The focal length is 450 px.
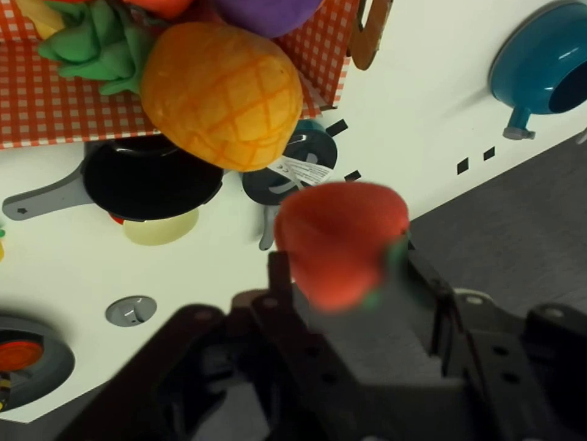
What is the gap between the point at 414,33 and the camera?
46.6cm

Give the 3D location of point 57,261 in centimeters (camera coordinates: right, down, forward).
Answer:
(-28.3, 4.9, 51.7)

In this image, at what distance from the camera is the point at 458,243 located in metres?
1.09

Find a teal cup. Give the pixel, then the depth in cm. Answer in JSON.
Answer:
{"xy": [527, 79], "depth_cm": 51.9}

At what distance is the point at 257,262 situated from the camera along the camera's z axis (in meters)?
0.69

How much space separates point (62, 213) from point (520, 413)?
1.571ft

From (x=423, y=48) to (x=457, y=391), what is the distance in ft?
1.50

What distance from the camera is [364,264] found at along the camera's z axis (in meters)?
0.16

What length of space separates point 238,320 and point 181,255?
49.6 centimetres

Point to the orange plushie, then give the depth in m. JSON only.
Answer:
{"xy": [340, 246], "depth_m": 0.164}

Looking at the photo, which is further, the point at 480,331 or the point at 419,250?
the point at 419,250

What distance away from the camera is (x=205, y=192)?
0.41 m

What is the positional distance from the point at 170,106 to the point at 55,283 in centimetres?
40.0

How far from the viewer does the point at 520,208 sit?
1.07 meters

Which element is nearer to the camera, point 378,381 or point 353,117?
point 353,117

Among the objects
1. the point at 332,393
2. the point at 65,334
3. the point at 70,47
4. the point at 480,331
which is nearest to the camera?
the point at 332,393

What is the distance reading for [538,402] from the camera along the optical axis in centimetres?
8.3

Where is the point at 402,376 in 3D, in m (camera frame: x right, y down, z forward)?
(0.243, 0.352, 1.031)

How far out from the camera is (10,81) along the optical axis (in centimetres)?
31.5
